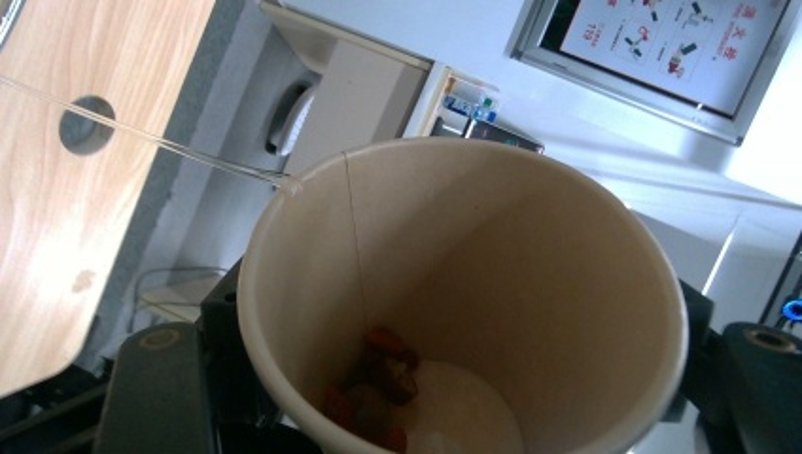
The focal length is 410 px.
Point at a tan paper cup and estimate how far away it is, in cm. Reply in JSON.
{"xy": [447, 241], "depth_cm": 12.1}
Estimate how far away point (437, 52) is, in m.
1.42
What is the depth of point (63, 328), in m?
0.39
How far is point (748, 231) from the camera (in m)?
1.78
